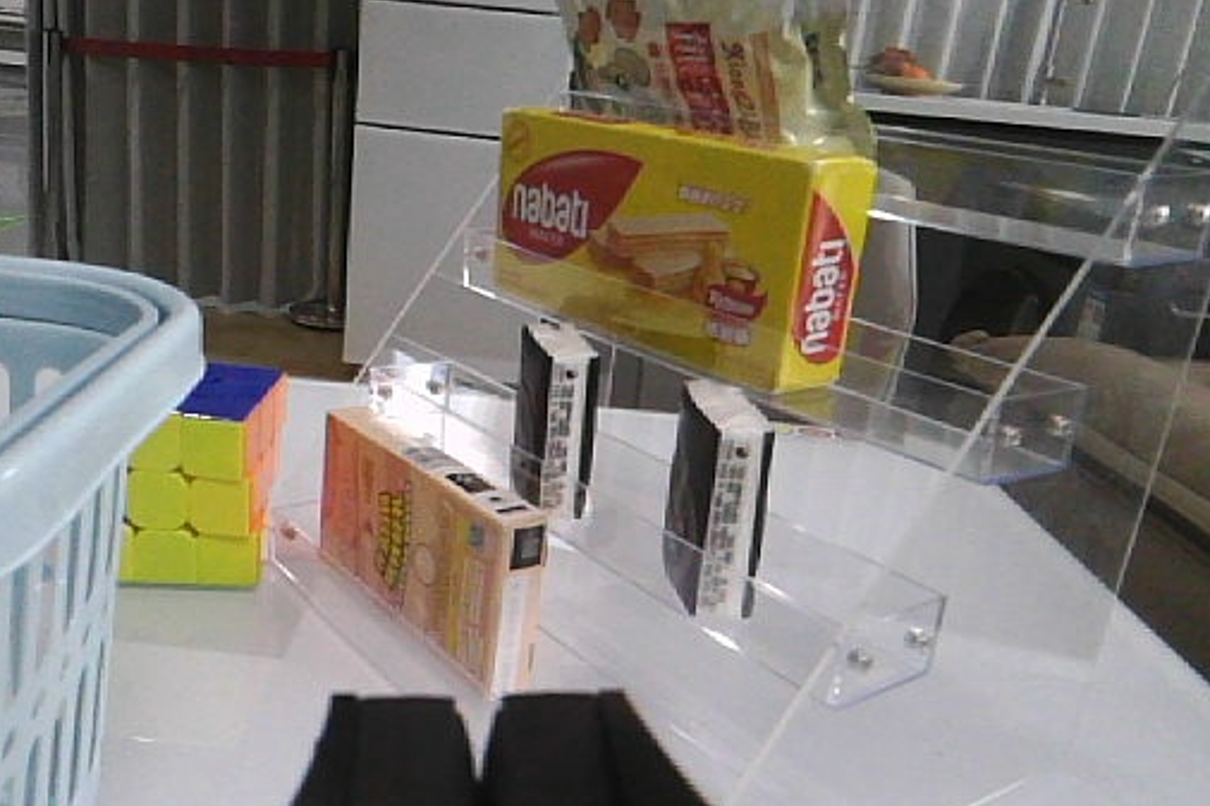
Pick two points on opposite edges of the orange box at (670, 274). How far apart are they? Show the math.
True size ≈ 9.2 cm
Edge pixels: (659, 352), (692, 132)
Size in the image = sqrt((692 - 659)^2 + (352 - 132)^2) = 222 px
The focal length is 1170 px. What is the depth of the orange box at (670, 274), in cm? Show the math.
Distance from the camera = focal length * true size / size in the image = 1170 * 9.2 / 222 = 48.5 cm
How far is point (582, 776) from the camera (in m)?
0.101
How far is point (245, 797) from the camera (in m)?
0.432
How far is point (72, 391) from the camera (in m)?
0.275
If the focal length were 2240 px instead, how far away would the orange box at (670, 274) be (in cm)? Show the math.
Distance from the camera = focal length * true size / size in the image = 2240 * 9.2 / 222 = 92.8 cm
